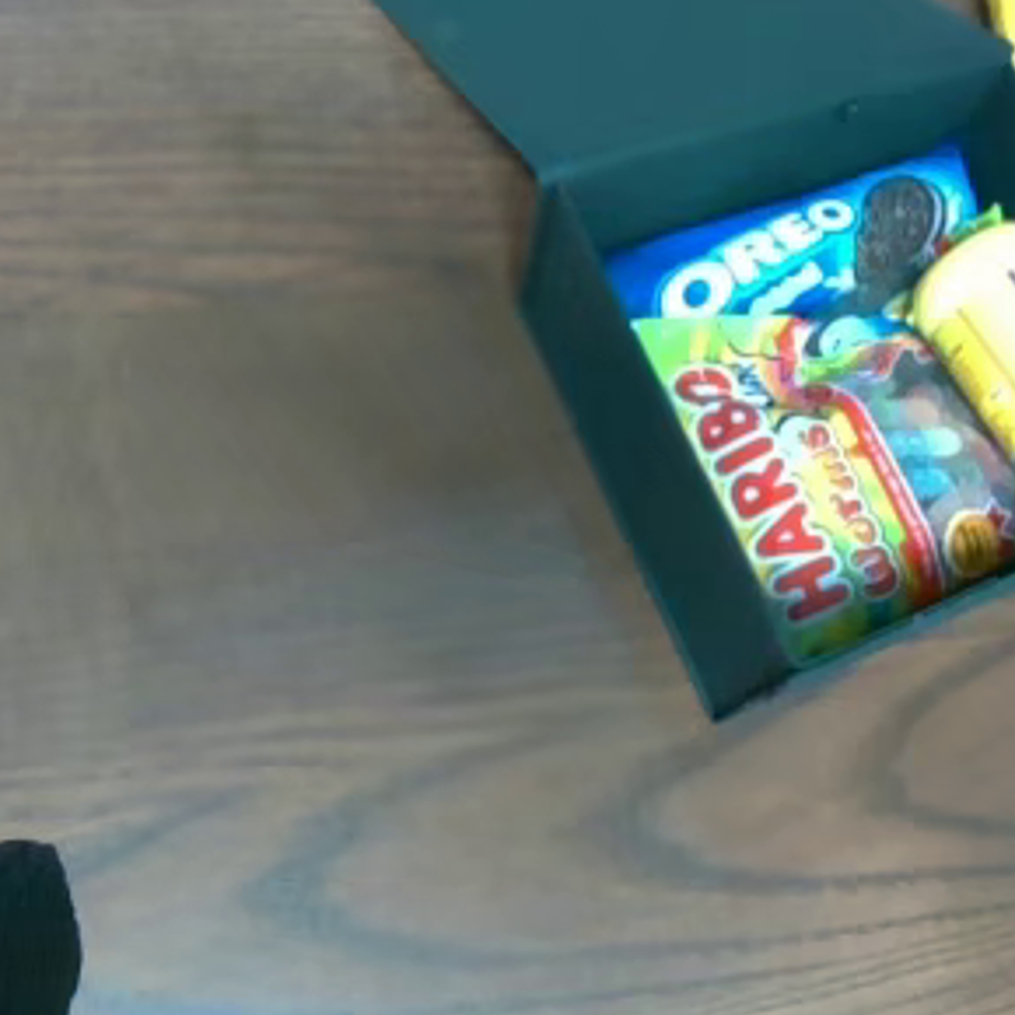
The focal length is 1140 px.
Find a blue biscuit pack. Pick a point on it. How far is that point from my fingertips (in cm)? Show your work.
Where the fingertips would meet: at (573, 904), depth ~ 9.5 cm
Blue biscuit pack: at (824, 253), depth ~ 44.5 cm
Forward = object depth - fingertip depth = 44.5 - 9.5 = 35.0 cm
Right of the fingertips ~ 9.5 cm
Down from the fingertips ~ -13.1 cm
Distance = sqrt(forward**2 + right**2 + down**2) = sqrt(35.0**2 + 9.5**2 + (-13.1)**2) = 38.6 cm
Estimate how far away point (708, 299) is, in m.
0.435
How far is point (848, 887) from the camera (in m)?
0.392
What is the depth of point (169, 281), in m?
0.423
